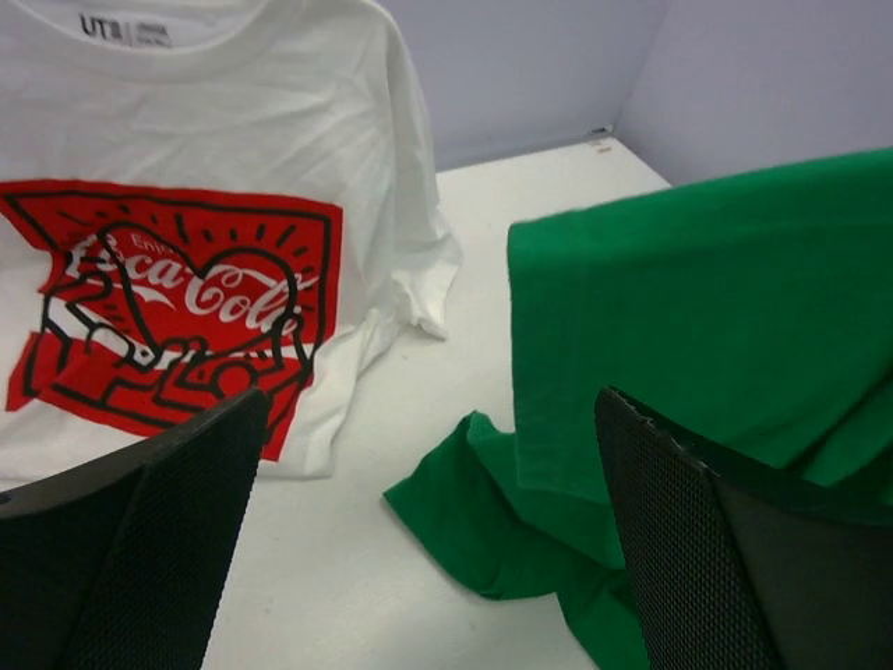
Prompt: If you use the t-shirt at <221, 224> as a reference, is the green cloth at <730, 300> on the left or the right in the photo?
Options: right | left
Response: right

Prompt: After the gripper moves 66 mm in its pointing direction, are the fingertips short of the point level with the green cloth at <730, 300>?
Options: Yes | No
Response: No

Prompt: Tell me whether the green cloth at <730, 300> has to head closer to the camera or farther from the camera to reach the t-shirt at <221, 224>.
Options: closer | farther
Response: farther

